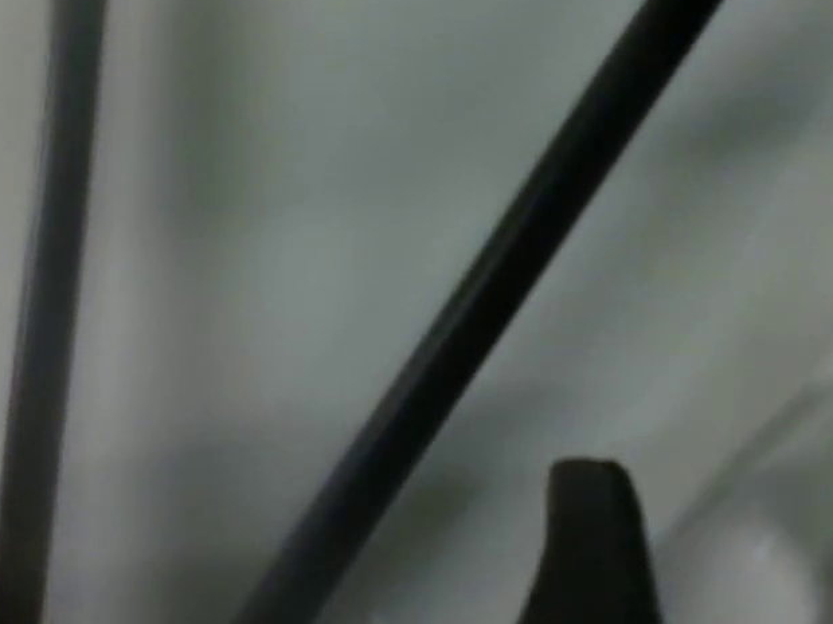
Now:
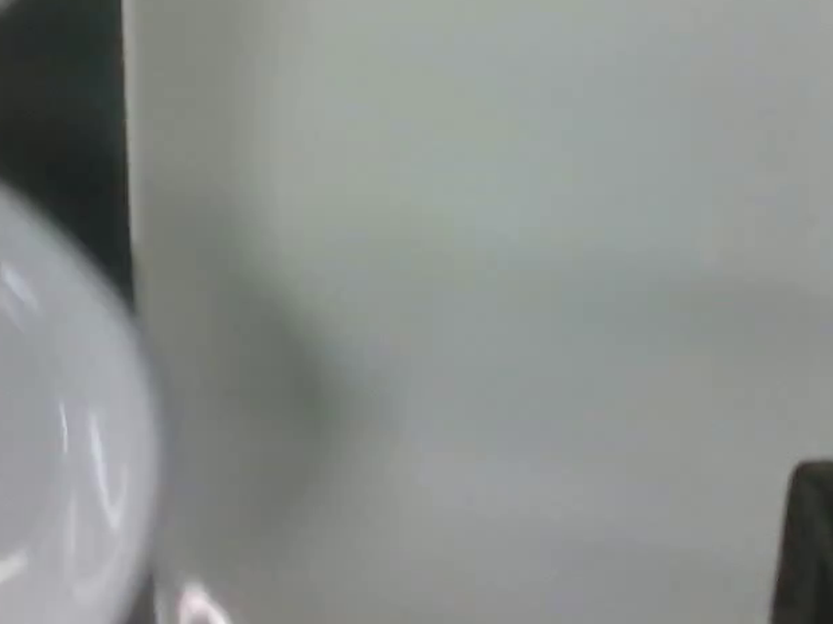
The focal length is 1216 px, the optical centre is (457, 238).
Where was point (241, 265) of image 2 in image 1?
out of view
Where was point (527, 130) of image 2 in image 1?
out of view
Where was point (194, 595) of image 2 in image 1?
out of view
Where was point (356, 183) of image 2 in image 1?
out of view
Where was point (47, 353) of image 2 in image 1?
out of view
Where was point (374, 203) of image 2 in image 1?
out of view
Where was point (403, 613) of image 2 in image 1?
out of view
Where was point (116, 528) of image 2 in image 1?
out of view
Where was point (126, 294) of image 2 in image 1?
out of view
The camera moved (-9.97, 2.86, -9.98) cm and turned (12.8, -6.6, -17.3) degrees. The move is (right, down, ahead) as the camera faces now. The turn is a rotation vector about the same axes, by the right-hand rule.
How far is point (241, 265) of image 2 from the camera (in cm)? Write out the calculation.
In image 1: out of view, so can't triangulate
Estimated depth ≈ 25.3 cm
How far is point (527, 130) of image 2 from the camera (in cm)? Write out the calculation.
In image 1: out of view, so can't triangulate
Estimated depth ≈ 24.1 cm
